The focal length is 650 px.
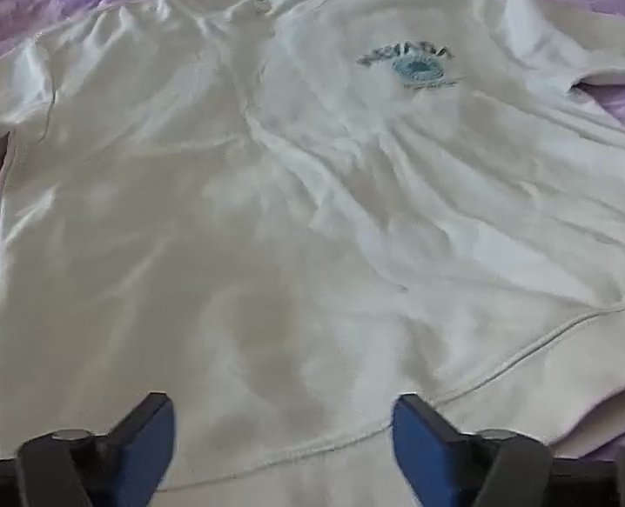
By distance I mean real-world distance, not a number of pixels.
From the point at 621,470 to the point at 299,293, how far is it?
0.911 feet

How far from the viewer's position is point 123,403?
27.7cm

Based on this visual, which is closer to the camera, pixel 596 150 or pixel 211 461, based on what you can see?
pixel 211 461

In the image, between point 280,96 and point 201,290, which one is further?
point 280,96

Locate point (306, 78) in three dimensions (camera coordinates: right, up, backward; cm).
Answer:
(-0.4, 15.1, -54.8)

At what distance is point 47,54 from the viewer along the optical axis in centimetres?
55.2

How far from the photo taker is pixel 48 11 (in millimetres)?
619

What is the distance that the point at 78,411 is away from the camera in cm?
26.8

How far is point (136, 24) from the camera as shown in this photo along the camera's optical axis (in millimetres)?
592

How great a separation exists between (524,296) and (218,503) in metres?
0.178

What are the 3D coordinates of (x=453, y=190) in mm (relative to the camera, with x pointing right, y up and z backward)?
(96, 43, -432)

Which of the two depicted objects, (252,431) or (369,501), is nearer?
(369,501)

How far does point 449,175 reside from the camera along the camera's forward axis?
0.442 m

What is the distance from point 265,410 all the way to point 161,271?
114 mm

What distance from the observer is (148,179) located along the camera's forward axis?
1.422 feet

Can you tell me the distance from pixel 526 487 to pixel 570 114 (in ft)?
1.669

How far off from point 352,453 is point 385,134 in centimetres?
28.2

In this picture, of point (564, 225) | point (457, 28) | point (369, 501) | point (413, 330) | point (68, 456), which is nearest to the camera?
point (68, 456)

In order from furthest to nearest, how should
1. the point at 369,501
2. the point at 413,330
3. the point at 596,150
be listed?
the point at 596,150 → the point at 413,330 → the point at 369,501

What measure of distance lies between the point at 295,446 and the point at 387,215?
186 millimetres

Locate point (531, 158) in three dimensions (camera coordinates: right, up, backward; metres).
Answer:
(0.165, 0.071, -0.464)

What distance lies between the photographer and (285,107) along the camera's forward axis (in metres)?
0.514

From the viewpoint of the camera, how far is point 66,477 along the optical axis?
0.083 m
